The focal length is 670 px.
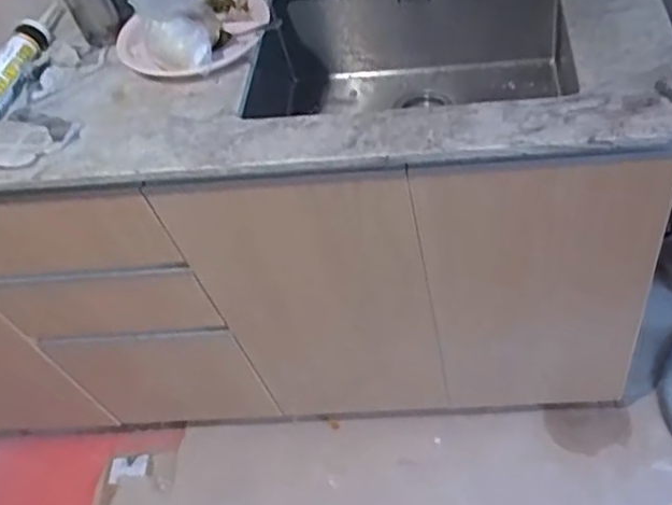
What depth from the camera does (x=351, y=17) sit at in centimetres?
126.6

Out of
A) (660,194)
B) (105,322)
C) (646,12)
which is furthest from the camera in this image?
(105,322)

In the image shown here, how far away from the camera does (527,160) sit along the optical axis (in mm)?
890

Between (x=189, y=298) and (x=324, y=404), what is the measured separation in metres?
0.45

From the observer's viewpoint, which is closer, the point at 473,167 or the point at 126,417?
the point at 473,167

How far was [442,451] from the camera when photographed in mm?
1523

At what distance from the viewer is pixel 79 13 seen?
1164 millimetres

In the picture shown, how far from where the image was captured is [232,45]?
111.7 centimetres

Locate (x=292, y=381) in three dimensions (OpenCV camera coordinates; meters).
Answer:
(-0.085, 0.277, 1.451)

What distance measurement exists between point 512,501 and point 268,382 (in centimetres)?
60.2

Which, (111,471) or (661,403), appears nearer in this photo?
(661,403)

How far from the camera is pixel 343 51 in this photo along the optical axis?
1.33 m

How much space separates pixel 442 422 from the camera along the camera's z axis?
1.54m

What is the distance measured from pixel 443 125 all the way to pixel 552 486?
0.93m

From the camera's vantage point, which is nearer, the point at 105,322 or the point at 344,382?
the point at 105,322

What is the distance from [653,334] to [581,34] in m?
0.97

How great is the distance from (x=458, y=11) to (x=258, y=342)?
0.74 meters

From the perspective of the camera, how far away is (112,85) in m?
1.10

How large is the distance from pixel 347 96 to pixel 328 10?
172 mm

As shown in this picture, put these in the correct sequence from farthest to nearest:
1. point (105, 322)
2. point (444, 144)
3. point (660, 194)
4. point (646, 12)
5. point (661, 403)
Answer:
point (661, 403), point (105, 322), point (660, 194), point (646, 12), point (444, 144)

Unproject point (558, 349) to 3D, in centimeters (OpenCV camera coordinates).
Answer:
(48.6, 21.1, 139.4)

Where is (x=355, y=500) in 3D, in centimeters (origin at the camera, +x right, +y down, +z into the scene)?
(4.9, 56.4, 151.5)

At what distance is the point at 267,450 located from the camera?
1.57m
